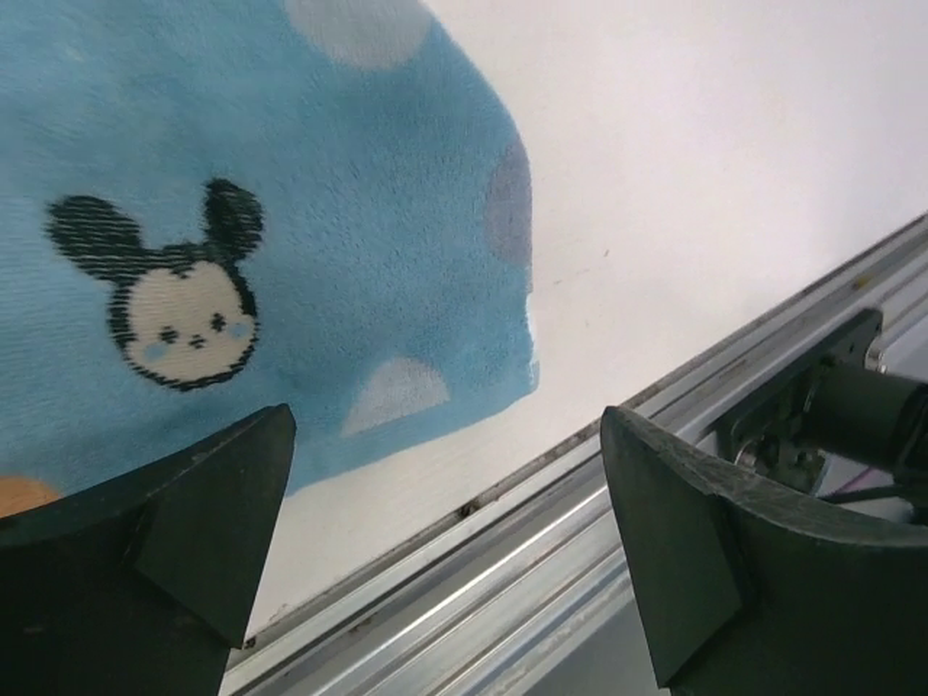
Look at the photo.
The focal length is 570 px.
end effector to the blue towel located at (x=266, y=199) axial: 0.05 m
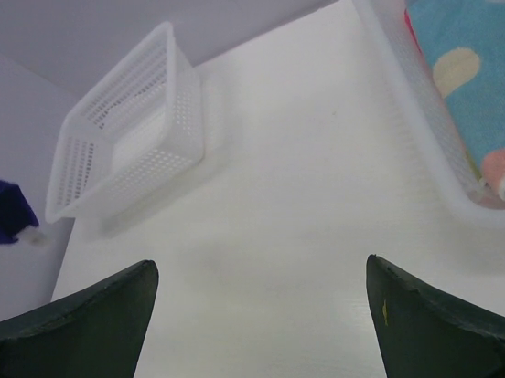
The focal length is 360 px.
end effector to the light blue spotted towel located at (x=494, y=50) axial: 0.21 m
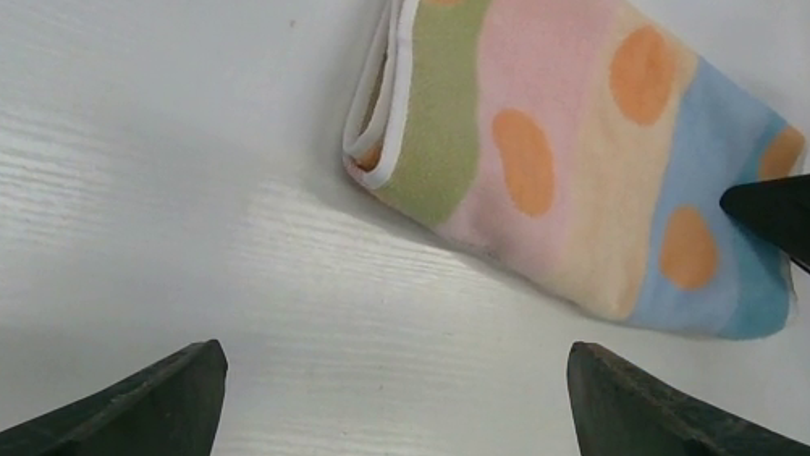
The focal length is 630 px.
end effector to the towel located at (x=529, y=117) axial: 0.14 m
